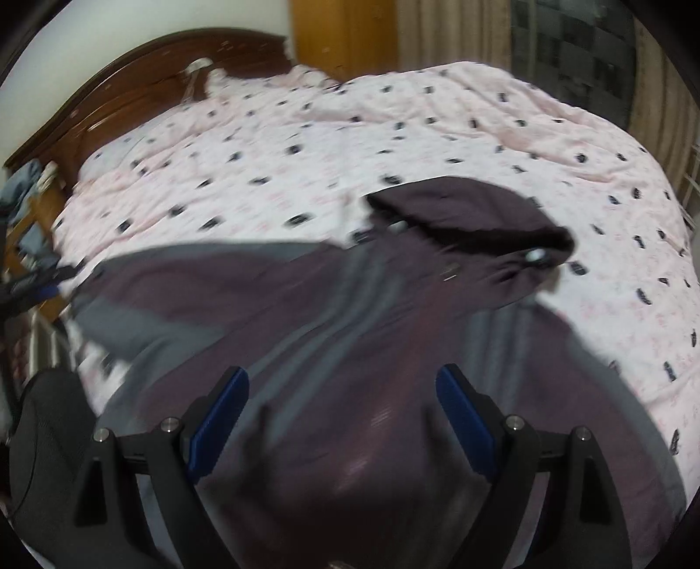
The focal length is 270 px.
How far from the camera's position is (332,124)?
0.633 metres

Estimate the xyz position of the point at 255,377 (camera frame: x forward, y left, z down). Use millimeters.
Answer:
(153, 54, 52)

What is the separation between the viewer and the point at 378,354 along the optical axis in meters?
0.167

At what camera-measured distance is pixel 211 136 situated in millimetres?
645

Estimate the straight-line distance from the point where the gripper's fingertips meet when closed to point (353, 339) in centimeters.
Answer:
4.5

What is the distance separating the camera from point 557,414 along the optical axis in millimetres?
125

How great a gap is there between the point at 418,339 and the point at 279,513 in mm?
140

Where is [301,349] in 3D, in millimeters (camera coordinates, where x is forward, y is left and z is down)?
(167, 27, 36)

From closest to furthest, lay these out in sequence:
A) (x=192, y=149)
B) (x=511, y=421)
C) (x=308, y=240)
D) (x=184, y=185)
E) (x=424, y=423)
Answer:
(x=511, y=421) → (x=424, y=423) → (x=308, y=240) → (x=184, y=185) → (x=192, y=149)

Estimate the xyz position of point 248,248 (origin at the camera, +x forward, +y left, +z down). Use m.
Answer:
(0.251, 0.093, -0.043)

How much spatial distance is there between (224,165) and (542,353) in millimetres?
602

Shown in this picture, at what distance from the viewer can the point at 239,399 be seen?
3.92 inches

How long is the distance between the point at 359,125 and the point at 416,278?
23.02 inches

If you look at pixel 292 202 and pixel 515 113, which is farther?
pixel 515 113

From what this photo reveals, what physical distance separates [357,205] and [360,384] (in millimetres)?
237

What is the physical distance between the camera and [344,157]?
448 mm

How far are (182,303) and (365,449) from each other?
6.97 inches

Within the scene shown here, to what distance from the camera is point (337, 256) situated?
0.216 meters

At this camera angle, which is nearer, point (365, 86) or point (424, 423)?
point (424, 423)

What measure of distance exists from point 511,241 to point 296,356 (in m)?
0.205

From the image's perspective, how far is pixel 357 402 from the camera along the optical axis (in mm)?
146

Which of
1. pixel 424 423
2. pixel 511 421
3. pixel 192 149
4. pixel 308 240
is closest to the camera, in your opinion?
pixel 511 421

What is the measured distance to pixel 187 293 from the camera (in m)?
0.202

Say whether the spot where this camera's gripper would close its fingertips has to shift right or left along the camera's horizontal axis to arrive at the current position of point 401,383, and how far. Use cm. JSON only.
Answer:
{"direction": "right", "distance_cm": 3.5}

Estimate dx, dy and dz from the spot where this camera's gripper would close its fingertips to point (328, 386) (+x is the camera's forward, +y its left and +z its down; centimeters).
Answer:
(2.1, 1.0, 1.8)

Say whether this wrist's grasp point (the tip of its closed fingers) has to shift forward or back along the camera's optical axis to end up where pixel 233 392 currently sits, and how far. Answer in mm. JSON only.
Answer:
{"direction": "back", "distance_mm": 34}

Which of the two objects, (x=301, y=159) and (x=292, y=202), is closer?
(x=292, y=202)
